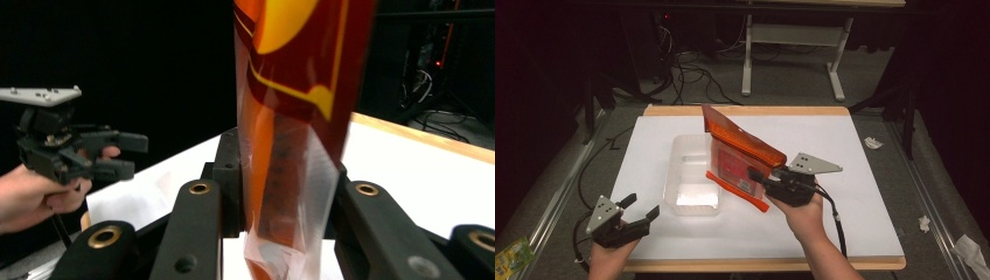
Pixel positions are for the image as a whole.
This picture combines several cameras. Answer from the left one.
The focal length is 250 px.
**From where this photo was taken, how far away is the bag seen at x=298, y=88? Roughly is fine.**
Roughly 2 inches

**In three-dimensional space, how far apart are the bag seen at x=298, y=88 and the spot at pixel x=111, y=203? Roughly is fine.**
Roughly 18 inches

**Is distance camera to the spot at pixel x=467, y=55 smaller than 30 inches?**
No

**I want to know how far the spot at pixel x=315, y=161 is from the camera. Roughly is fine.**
Roughly 2 inches

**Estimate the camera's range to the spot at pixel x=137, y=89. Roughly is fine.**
Roughly 41 inches

